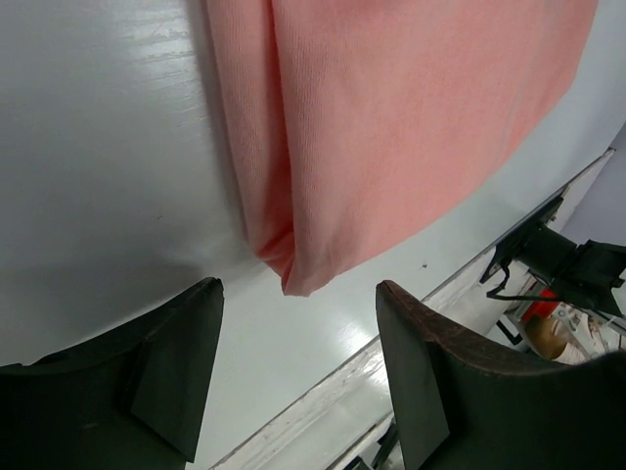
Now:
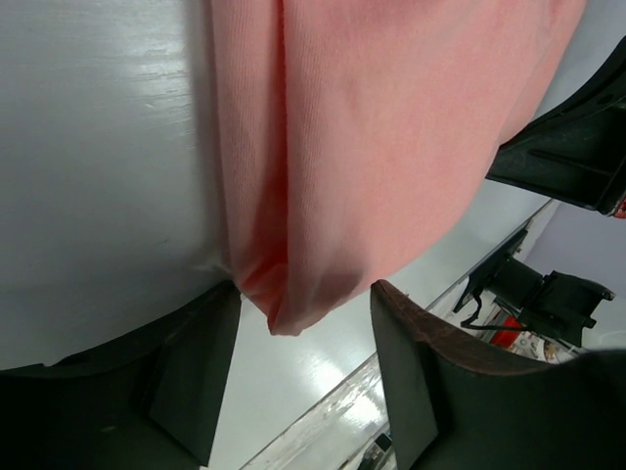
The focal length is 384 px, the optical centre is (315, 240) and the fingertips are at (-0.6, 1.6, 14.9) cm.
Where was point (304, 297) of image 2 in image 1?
[311, 263]
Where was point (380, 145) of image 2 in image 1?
[381, 122]
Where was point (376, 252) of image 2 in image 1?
[381, 221]
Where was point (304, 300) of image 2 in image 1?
[311, 266]
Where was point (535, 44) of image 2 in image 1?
[546, 3]
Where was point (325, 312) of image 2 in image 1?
[332, 276]
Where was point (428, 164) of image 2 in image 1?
[435, 135]
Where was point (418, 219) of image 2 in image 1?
[423, 186]
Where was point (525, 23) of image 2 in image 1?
out of view
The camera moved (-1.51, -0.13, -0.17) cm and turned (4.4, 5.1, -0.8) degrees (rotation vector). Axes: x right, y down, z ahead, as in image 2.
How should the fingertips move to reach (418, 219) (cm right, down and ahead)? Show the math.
In image 1: (423, 186)
Lens distortion: small
Without the rotation = (423, 186) rotated by (-4.4, -5.1, 0.8) degrees = (387, 218)
Shift in x = 387 − 418 = -31 px
Pixels from centre = 387 − 315 = 72 px
Depth = (focal length × move right − pixels from centre × move ahead) / shift = (384 × (-1.51) − 72 × (-0.17)) / (-31) = (-579.84 − (-12.24)) / (-31) = -567.6 / (-31) = 18.3 cm
Right of the camera = (x − centre x) × depth / focal length = (418 − 315) × 18.3 / 384 = 4.9 cm
Down from the camera = (y − centre y) × depth / focal length = (219 − 240) × 18.3 / 384 = -1.0 cm
From the fingertips = (right, down, depth) − fingertips = (4.9, -1.0, 18.3) − (-0.6, 1.6, 14.9) = (5.5, -2.6, 3.4) cm
Between the fingers? no
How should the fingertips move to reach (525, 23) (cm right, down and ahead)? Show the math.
In image 1: out of view, so can't triangulate
Depth by eye ≈ 15.4 cm
Right of the camera = (x − centre x) × depth / focal length = (525 − 315) × 15.4 / 384 = 8.4 cm
Down from the camera = (y − centre y) × depth / focal length = (23 − 240) × 15.4 / 384 = -8.7 cm
From the fingertips = (right, down, depth) − fingertips = (8.4, -8.7, 15.4) − (-0.6, 1.6, 14.9) = (9.0, -10.3, 0.5) cm
Between the fingers? no
